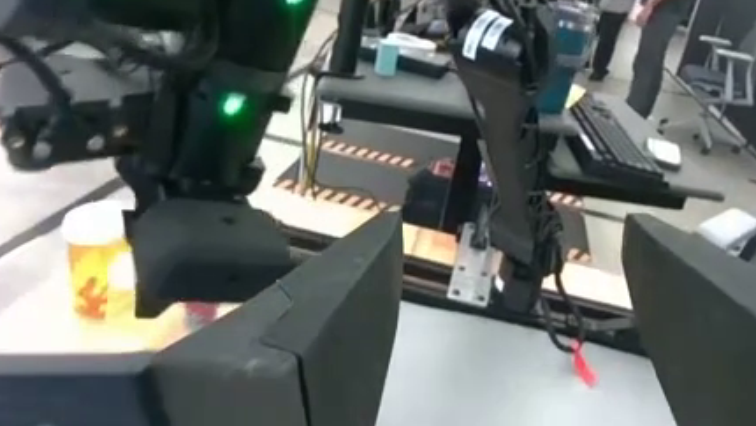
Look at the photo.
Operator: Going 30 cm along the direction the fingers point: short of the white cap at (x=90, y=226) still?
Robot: no
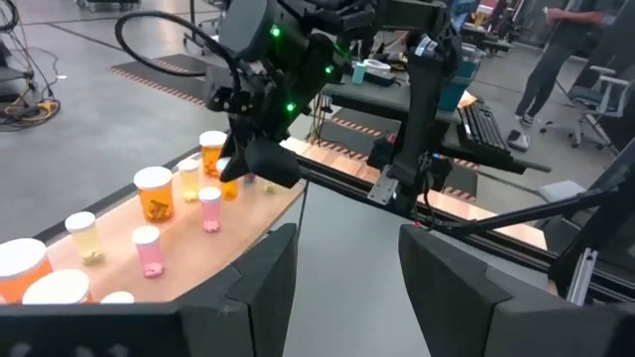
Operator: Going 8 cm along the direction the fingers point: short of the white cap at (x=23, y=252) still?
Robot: yes
